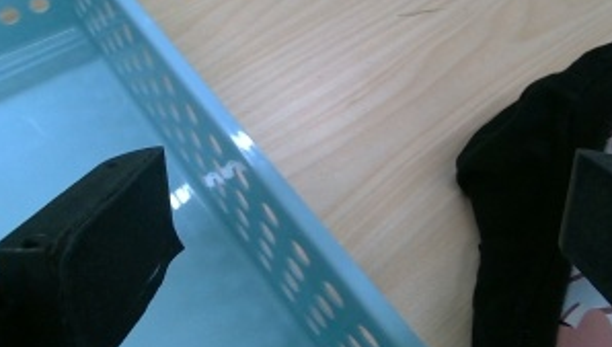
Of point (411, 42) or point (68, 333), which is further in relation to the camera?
point (411, 42)

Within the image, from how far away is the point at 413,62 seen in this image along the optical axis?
26.2cm

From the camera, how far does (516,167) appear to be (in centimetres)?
18.1

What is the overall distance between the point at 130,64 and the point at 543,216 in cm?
18.2

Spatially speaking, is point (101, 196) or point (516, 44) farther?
point (516, 44)

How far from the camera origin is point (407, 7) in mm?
284

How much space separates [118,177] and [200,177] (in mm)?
117

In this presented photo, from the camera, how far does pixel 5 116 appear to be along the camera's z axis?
0.740 feet

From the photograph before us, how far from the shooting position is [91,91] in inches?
9.27

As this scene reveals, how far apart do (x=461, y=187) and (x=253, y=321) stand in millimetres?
117

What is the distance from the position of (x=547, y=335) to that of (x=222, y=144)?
125 millimetres

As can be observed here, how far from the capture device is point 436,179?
0.743 ft

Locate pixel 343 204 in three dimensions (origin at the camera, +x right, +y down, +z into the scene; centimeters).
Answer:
(1.9, 1.5, 21.7)

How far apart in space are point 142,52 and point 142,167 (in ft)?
0.310

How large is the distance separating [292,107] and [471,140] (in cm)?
9.4

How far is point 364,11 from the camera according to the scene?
0.916ft

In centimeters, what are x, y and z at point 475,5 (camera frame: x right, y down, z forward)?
(11.5, -11.4, 29.0)

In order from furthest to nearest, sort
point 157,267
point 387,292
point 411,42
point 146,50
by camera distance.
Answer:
point 411,42
point 387,292
point 146,50
point 157,267

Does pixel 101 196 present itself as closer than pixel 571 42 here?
Yes

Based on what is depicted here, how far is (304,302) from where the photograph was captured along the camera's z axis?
0.530 ft

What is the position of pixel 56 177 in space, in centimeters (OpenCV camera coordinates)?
(-11.5, 0.2, 21.2)

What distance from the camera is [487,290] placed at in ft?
0.599

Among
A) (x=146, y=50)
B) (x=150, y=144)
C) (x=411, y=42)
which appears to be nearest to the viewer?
(x=146, y=50)
